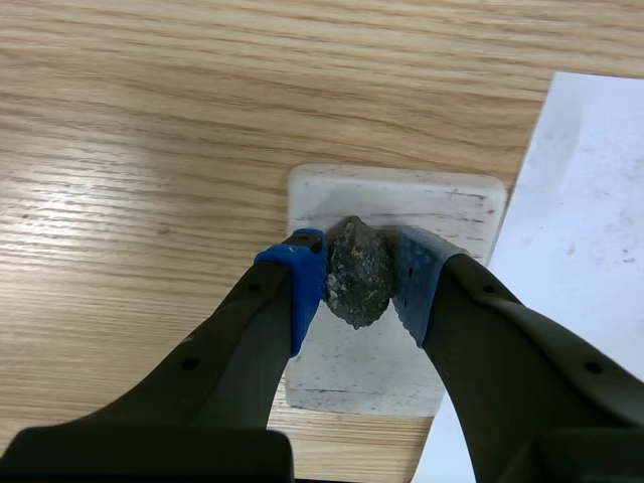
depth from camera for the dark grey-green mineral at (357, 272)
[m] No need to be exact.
About 0.13 m
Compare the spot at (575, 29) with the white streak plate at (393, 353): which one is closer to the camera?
The spot at (575, 29)
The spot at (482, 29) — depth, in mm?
About 96 mm
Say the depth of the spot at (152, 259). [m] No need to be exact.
About 0.13 m
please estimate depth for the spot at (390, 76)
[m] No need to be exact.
About 0.10 m
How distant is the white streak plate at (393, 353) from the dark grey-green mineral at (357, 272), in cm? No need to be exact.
About 4 cm
